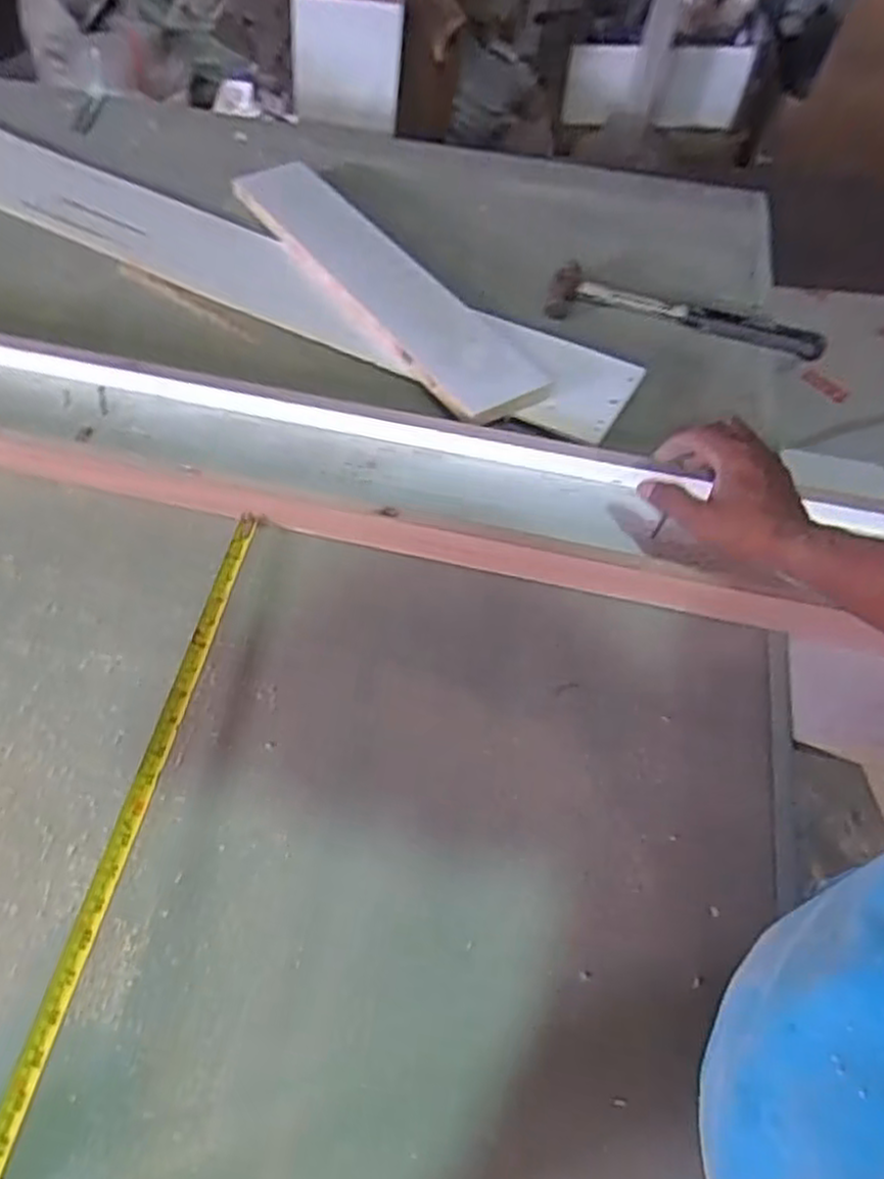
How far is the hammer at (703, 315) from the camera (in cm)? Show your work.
Opposite edges: (548, 290), (824, 338)
True size parallel to the image plane ≈ 32.5 cm
Size in the image = √((824 − 548)² + (338 − 290)²) = 280 px
Focal length ≈ 750 px
Depth = focal length × true size / size in the image = 750 × 32.5 / 280 = 87.1 cm
